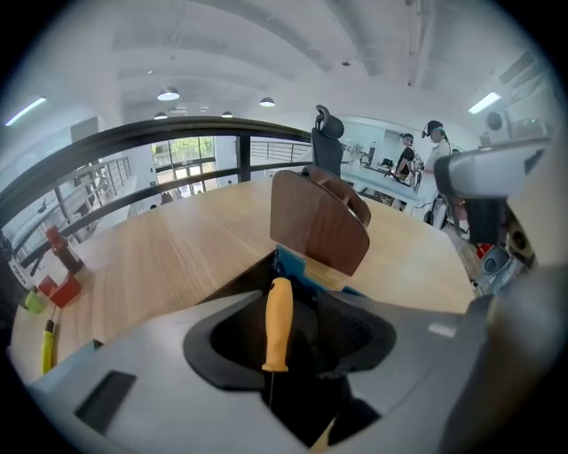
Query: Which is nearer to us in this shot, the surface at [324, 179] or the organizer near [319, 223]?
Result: organizer near [319, 223]
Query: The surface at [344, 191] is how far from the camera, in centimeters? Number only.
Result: 23.3
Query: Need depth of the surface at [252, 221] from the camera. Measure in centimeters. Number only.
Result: 29.4
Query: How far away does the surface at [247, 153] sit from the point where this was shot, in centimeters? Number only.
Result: 61.4
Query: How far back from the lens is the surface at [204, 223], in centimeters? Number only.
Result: 27.0
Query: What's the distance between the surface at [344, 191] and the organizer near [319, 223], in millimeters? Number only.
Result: 103
